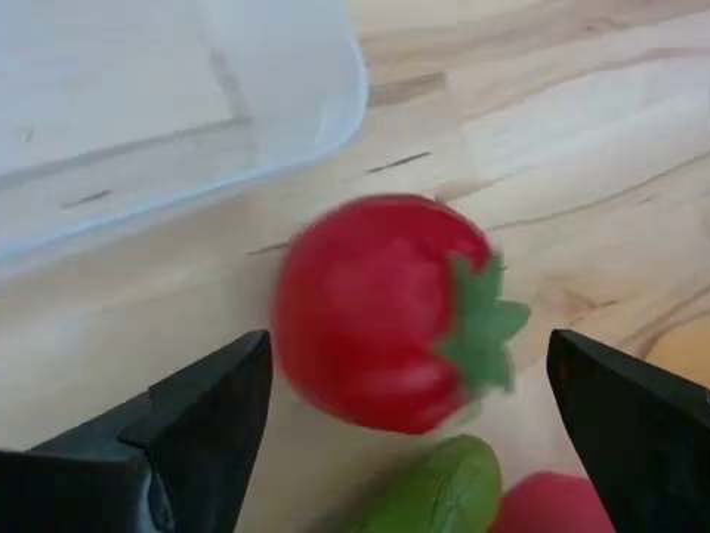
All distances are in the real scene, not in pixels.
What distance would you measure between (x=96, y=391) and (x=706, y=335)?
24.6cm

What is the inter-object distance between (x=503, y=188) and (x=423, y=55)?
0.214 feet

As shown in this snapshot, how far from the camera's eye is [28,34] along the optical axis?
5.48 inches

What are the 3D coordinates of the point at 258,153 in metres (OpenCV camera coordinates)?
(-0.033, -0.039, 0.165)

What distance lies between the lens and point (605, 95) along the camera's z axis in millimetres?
240

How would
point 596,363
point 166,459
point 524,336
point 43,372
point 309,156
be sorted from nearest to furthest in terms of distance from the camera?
point 166,459 → point 596,363 → point 43,372 → point 309,156 → point 524,336

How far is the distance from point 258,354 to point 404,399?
4.0 centimetres

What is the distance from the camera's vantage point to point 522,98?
0.710ft

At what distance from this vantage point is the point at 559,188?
22.2cm

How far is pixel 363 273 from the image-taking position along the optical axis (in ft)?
0.383

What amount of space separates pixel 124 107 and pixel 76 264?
0.050 m

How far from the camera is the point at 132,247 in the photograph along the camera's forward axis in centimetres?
14.7

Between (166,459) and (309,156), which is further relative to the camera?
(309,156)

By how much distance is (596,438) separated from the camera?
8.7cm

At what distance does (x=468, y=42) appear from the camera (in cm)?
20.6

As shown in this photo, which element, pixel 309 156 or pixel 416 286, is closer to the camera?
pixel 416 286

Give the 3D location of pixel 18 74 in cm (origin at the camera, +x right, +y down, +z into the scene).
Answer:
(-9.5, -5.4, 13.8)
